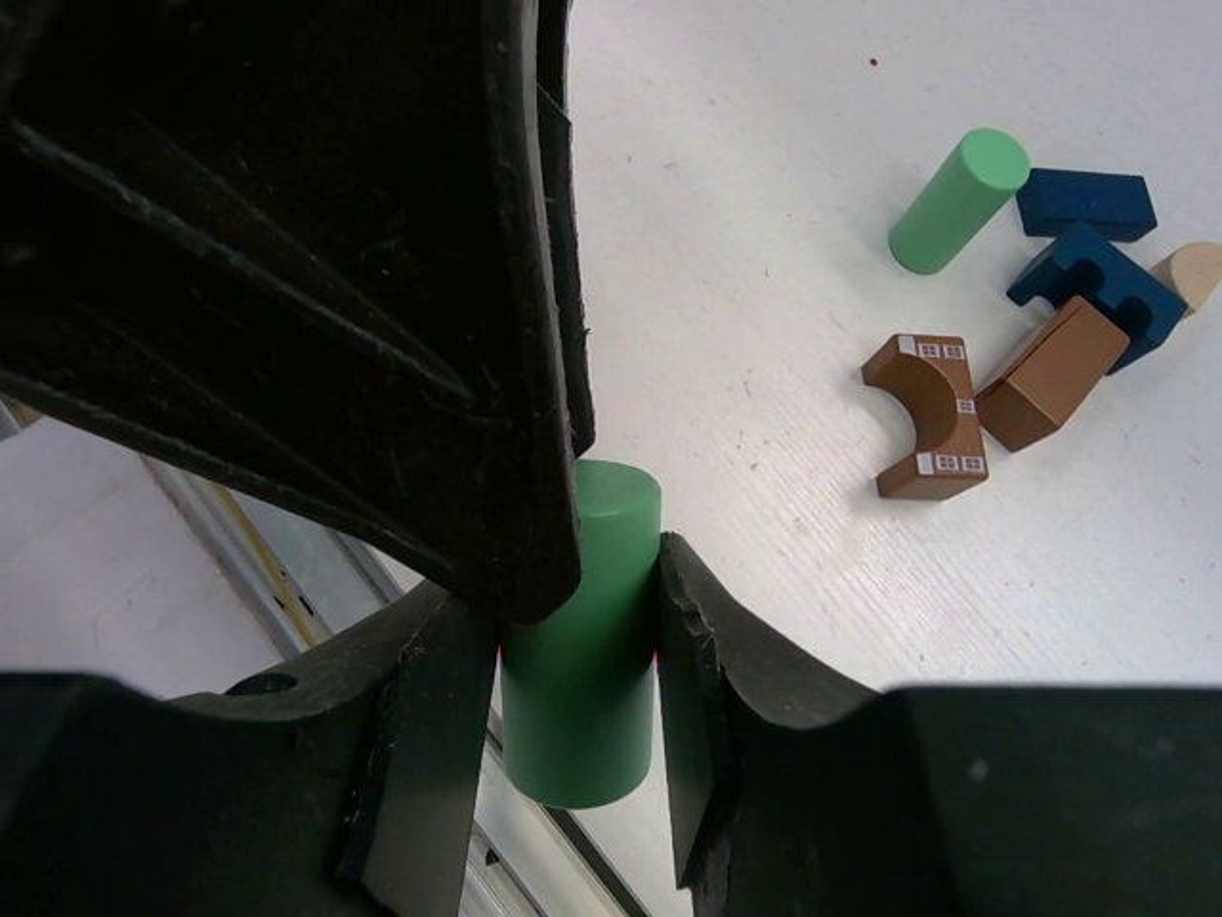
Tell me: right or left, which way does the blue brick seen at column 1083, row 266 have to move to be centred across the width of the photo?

Left

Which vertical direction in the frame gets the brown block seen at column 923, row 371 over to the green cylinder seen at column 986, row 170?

Up

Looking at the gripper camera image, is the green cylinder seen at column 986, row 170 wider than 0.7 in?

Yes

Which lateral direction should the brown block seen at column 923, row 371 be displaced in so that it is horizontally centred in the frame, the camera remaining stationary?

Left

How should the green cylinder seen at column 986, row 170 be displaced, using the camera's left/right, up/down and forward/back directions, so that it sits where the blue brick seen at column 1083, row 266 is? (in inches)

Right 2.4 in, then down 1.1 in, then forward 1.4 in

